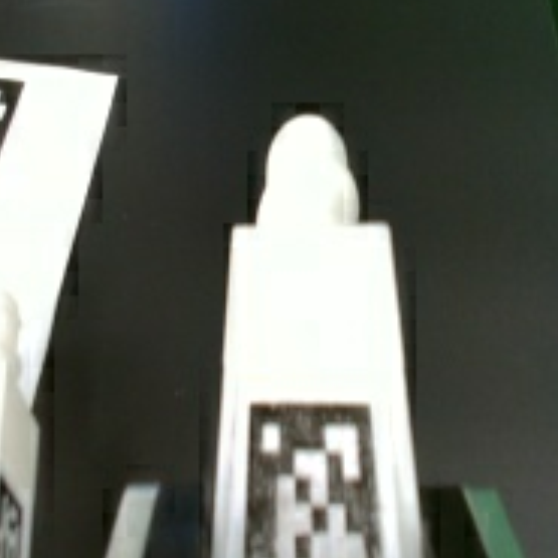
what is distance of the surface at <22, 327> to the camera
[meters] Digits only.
0.205

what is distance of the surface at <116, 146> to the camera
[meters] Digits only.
0.244

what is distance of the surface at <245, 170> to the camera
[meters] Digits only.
0.240

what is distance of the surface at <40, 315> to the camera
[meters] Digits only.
0.207

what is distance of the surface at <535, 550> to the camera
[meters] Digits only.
0.177

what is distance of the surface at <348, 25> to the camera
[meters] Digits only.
0.280

